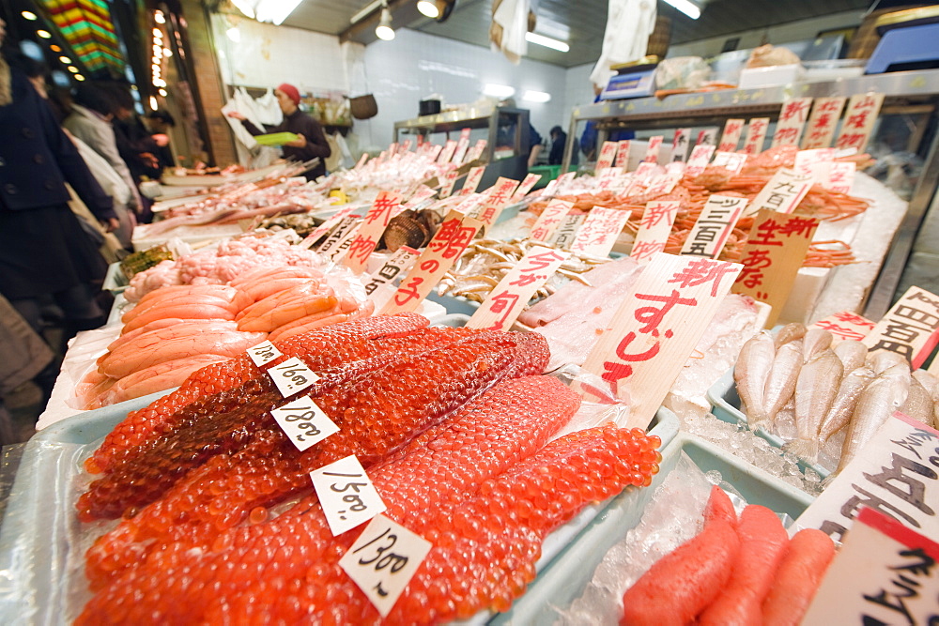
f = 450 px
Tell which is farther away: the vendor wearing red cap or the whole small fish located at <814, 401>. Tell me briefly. The vendor wearing red cap, I'd say.
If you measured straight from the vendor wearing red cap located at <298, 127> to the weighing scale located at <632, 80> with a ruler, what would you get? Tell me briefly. It's about 7.4 ft.
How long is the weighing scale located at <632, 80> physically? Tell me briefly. Maybe 1.1 ft.
